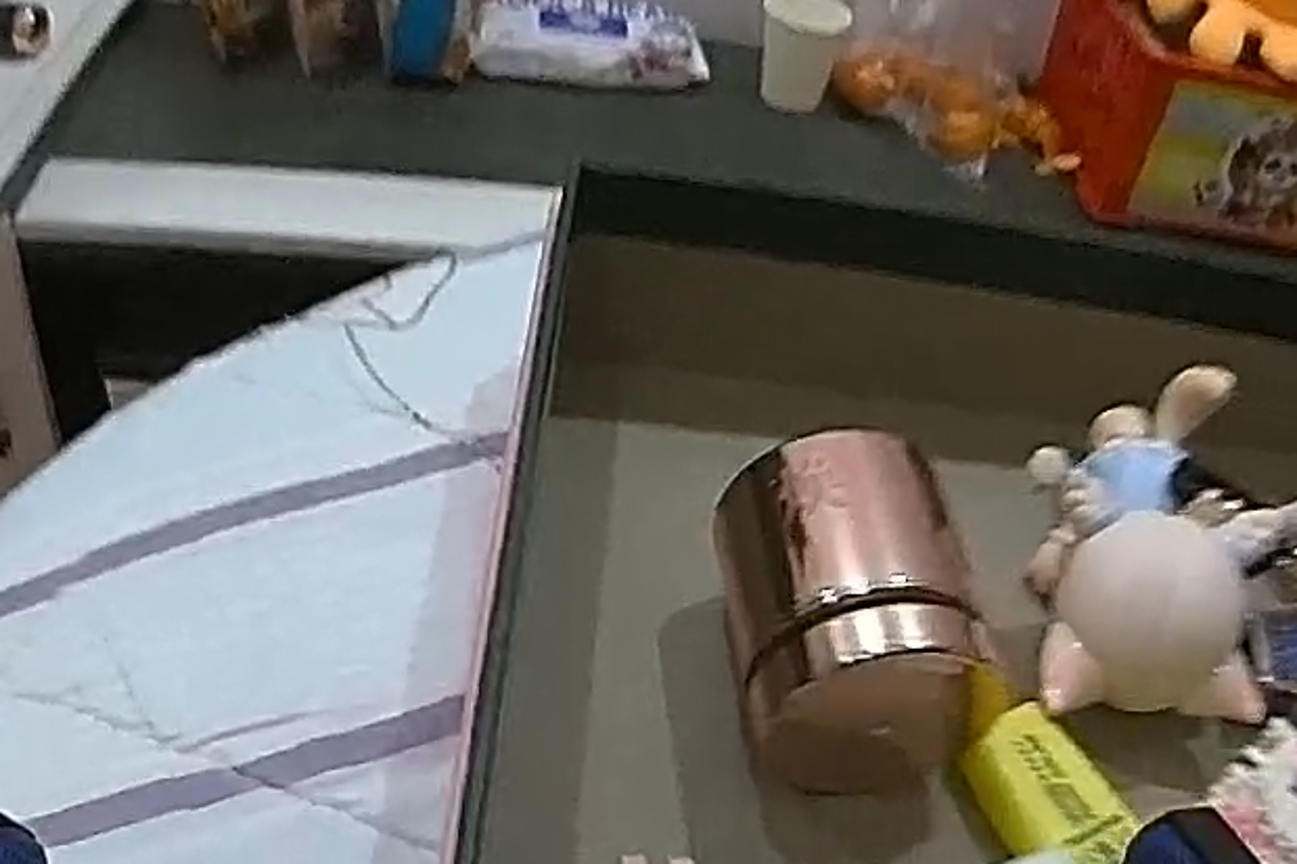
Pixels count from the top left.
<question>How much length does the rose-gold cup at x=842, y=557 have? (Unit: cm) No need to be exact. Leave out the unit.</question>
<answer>7</answer>
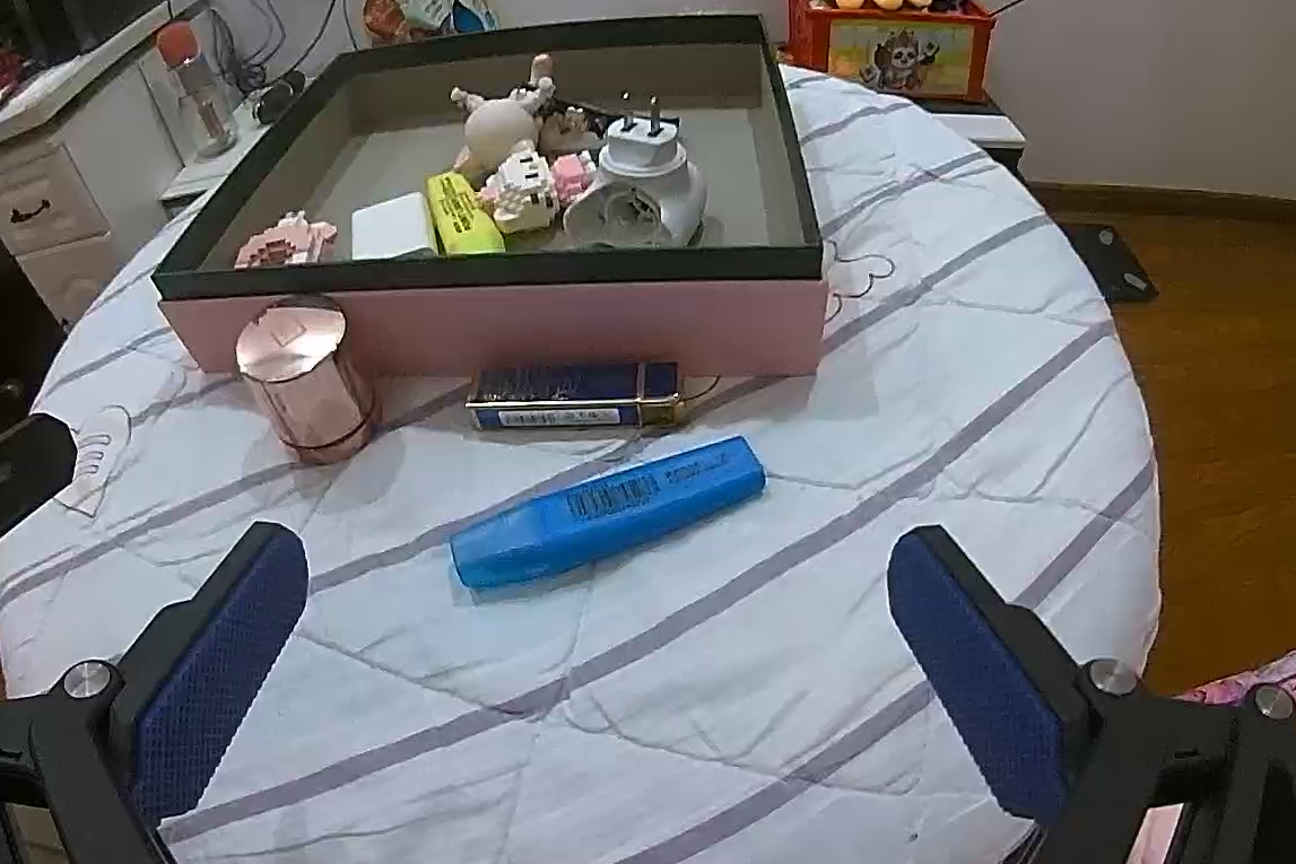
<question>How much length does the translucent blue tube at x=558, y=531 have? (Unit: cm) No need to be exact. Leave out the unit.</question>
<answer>10</answer>
